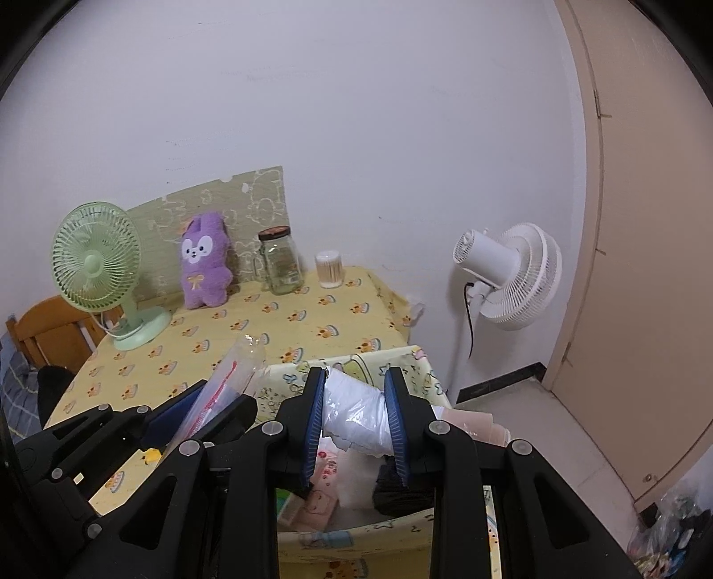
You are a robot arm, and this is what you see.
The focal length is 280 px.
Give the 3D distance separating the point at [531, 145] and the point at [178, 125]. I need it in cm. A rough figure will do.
about 101 cm
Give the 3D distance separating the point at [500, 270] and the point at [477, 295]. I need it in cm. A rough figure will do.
about 9 cm
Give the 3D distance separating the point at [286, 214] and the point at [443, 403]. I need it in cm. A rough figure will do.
about 59 cm
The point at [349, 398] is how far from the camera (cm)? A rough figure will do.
about 11 cm
